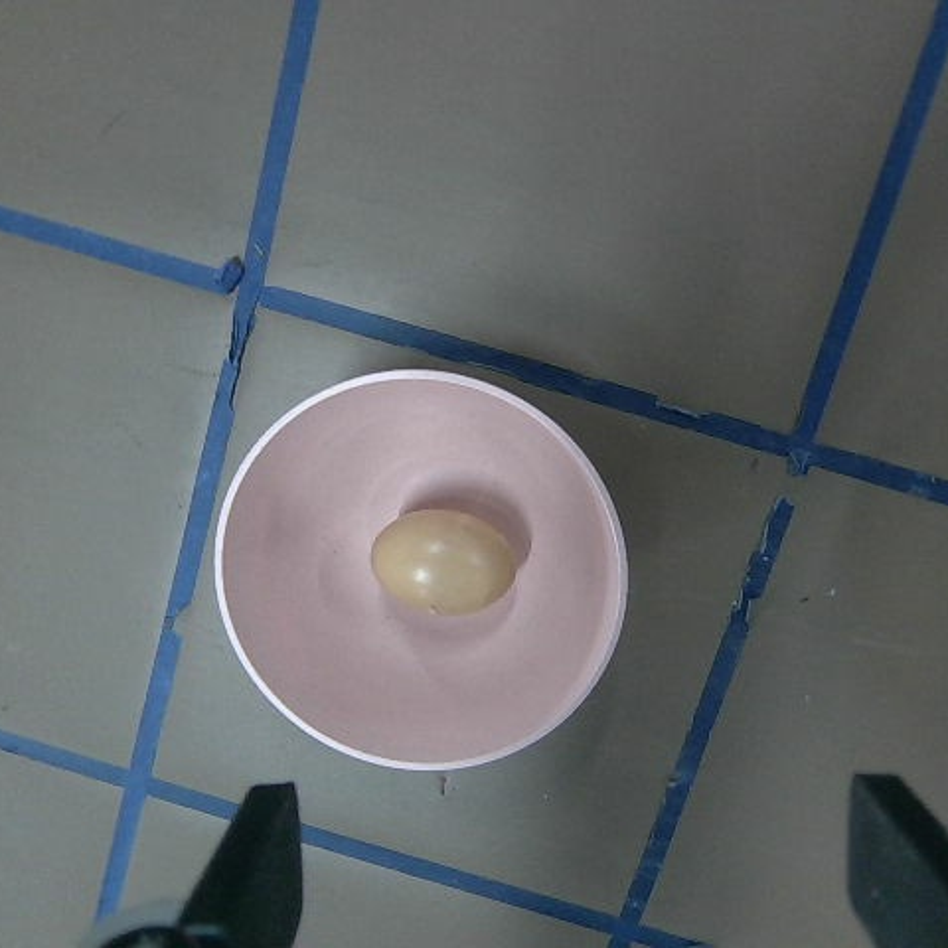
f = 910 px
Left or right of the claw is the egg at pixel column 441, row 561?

left

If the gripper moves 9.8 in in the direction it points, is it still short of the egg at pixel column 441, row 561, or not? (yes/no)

no

